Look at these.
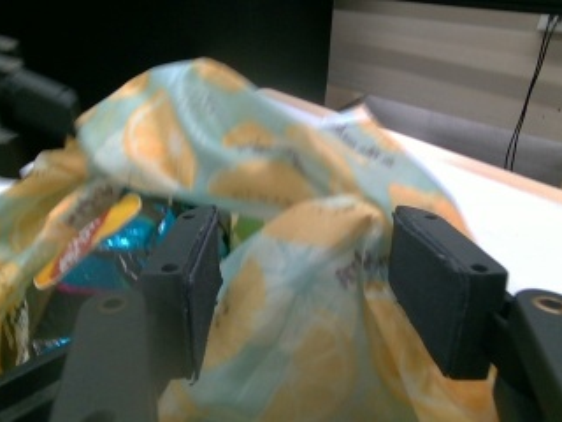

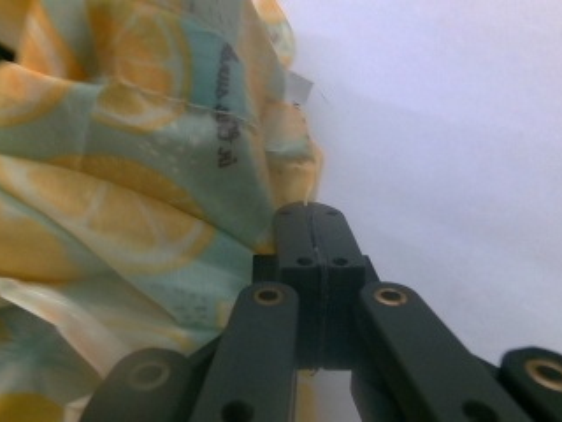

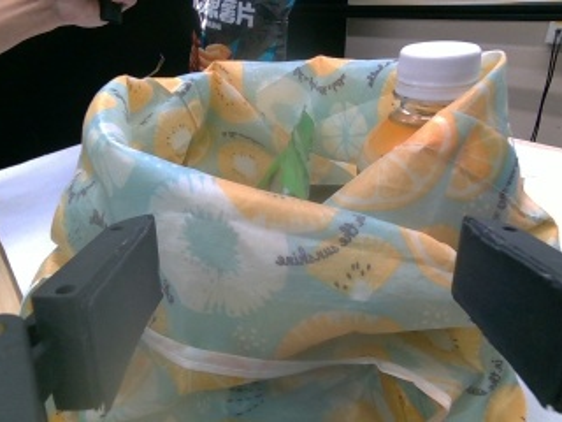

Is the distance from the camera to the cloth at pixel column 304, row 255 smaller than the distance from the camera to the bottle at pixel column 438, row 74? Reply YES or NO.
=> YES
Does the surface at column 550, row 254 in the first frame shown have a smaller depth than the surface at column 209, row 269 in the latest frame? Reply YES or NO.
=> NO
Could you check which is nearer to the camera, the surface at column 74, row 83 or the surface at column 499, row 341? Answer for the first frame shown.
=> The surface at column 499, row 341
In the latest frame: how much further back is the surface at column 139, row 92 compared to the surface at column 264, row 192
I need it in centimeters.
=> About 10.1 centimeters
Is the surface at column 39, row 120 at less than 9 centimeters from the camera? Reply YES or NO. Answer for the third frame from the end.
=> NO
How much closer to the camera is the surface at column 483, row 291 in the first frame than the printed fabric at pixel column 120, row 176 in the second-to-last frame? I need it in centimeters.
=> 3.1 centimeters
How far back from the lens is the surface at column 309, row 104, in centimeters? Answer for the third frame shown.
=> About 25.1 centimeters
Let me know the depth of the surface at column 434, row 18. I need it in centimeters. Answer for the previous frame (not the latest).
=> About 29.1 centimeters
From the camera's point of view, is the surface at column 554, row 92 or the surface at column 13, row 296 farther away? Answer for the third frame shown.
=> The surface at column 554, row 92
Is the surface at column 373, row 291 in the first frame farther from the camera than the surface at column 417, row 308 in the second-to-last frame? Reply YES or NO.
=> YES
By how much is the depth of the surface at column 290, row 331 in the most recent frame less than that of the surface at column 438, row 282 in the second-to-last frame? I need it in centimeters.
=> 3.8 centimeters
